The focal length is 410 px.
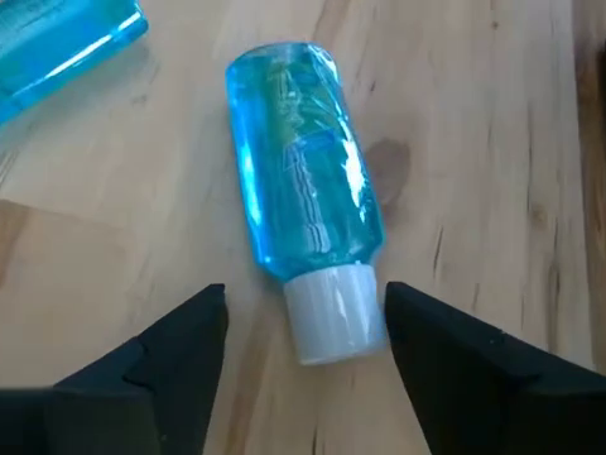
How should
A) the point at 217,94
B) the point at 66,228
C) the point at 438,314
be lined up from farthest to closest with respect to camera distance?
the point at 217,94 → the point at 66,228 → the point at 438,314

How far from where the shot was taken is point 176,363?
0.07 meters

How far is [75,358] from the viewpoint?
0.10m

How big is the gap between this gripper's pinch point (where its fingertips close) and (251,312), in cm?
1.7

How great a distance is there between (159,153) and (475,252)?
0.10 m

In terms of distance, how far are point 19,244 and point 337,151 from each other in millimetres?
90

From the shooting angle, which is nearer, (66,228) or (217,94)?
(66,228)

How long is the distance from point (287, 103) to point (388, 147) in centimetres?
3.8

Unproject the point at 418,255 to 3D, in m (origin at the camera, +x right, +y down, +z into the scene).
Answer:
(0.033, 0.008, 0.120)

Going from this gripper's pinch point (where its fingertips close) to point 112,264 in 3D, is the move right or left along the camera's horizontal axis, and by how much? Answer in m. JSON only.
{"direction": "left", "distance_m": 0.054}

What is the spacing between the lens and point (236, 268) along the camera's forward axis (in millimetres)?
111

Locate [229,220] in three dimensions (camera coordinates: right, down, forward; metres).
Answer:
(-0.021, -0.002, 0.116)

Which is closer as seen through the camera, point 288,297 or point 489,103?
point 288,297

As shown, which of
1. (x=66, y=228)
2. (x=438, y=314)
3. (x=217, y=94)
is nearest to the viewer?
(x=438, y=314)

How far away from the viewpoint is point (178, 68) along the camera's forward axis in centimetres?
13.4

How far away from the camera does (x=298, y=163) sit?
0.11m

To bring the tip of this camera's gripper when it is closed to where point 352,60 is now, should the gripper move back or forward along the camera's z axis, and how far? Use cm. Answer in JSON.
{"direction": "forward", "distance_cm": 3.6}

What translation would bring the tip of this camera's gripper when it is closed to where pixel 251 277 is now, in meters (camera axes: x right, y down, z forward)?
(-0.016, -0.005, 0.001)

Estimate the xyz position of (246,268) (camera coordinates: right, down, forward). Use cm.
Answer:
(-1.6, 1.1, 11.2)

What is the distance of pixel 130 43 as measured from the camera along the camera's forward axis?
0.444ft

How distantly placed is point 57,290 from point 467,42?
161mm

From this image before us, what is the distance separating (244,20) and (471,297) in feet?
0.39

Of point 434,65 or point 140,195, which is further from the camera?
point 434,65

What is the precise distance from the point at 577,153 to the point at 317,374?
114mm

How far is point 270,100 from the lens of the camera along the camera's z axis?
0.371 ft

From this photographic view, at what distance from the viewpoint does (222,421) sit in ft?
0.32

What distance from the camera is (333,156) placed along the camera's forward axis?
0.11 meters
